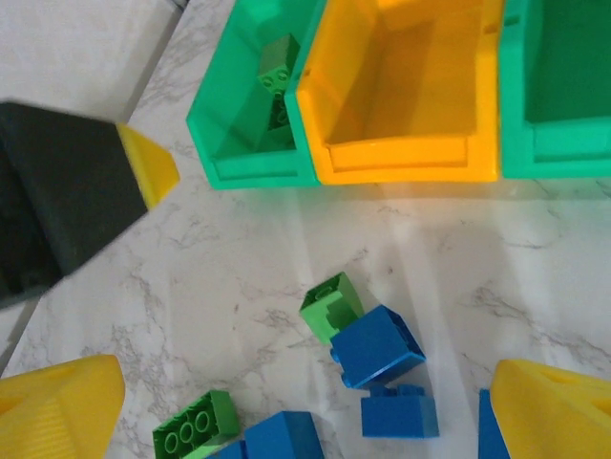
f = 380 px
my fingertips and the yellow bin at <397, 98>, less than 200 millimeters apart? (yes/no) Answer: no
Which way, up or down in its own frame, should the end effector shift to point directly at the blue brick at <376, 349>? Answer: In gripper coordinates, pointing straight at the blue brick at <376, 349> requires the gripper to move down.
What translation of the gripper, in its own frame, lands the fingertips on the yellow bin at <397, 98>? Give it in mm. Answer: The hand-frame displacement from the fingertips to the yellow bin at <397, 98> is 71 millimeters to the right, 44 millimeters up and 251 millimeters forward.
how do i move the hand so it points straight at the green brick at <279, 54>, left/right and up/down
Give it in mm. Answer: Move 26 millimeters to the left and 76 millimeters up.
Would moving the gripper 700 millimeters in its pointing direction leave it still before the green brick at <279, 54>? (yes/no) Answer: no
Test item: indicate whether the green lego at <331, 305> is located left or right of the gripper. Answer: Right.
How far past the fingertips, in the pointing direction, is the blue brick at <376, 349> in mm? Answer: Something like 91 millimeters.
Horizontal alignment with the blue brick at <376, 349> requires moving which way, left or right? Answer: Right, I think.
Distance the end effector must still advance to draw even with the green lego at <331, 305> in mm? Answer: About 126 millimeters along the axis.
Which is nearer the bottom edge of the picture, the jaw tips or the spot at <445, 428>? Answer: The spot at <445, 428> is nearer the bottom of the picture than the jaw tips.
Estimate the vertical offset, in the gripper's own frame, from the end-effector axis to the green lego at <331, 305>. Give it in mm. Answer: The up/down offset of the green lego at <331, 305> from the tool axis, in the tool frame, is 68 millimeters down.
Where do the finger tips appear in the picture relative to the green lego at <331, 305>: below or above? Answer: In the picture, the finger tips are below the green lego at <331, 305>.
